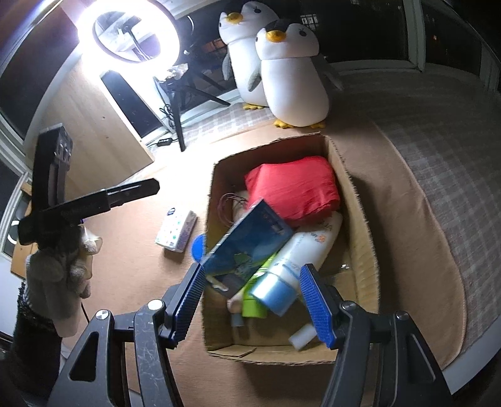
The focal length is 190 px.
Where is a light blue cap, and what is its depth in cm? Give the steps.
Location: (270, 290)
Edge pixels: (264, 305), (283, 281)
Apparent size = sqrt((283 - 264)**2 + (305 - 281)**2) = 31 px
Actual size ~ 2.9 cm
Depth = focal length * actual size / apparent size = 190 * 2.9 / 31 = 17.8 cm
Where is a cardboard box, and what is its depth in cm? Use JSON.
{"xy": [350, 265], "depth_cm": 20.4}
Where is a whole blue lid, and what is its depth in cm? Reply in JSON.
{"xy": [197, 248], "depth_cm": 28.6}
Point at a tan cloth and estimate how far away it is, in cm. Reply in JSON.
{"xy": [392, 193], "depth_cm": 22.3}
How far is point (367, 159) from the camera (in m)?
0.261
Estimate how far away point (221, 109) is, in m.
0.498
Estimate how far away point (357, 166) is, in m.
0.263
